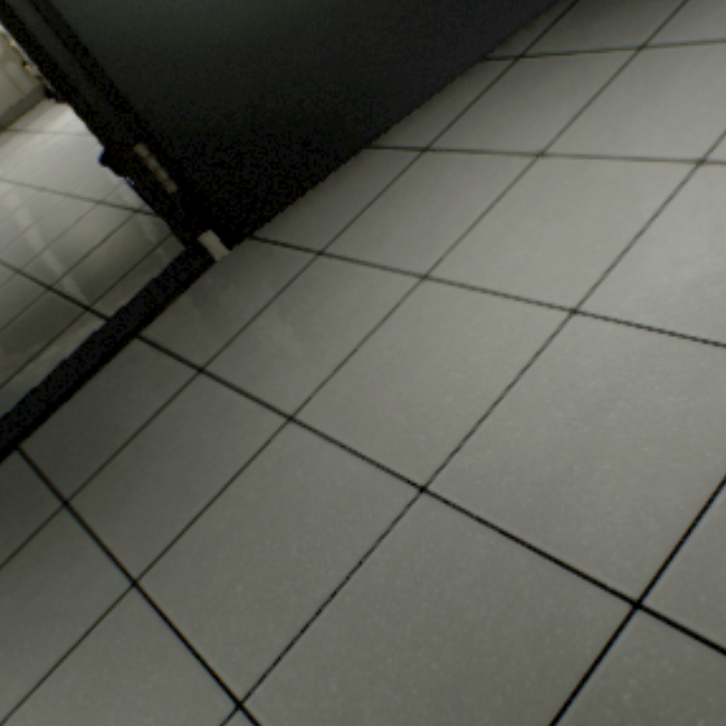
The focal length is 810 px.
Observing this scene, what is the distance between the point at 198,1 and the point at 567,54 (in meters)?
1.13

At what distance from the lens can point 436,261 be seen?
210 cm

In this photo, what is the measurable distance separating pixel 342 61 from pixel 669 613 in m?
2.08

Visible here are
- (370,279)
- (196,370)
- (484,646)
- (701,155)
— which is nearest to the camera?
(484,646)

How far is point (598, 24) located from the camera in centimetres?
262

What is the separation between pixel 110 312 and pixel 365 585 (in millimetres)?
1884

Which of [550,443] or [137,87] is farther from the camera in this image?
[137,87]

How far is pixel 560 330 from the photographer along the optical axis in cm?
166

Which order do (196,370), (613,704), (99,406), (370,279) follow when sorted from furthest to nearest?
(99,406) → (196,370) → (370,279) → (613,704)

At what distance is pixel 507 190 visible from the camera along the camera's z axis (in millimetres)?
2169

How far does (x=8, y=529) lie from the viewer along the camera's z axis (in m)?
2.26

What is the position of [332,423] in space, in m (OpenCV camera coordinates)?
(-0.06, 0.14, 1.84)

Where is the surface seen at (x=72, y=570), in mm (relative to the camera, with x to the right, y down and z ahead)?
(-684, 498, 1963)

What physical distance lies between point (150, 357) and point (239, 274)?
386 mm

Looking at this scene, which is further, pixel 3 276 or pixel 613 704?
pixel 3 276

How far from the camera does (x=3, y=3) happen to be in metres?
2.35

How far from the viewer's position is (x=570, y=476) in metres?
1.38

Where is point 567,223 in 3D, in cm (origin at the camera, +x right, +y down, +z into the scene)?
(50, -33, 192)

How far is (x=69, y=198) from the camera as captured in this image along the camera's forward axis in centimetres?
440

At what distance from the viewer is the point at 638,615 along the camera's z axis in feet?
3.71

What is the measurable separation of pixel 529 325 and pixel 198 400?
0.96m

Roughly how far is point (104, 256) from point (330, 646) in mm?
2471

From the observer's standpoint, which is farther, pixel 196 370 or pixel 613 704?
pixel 196 370
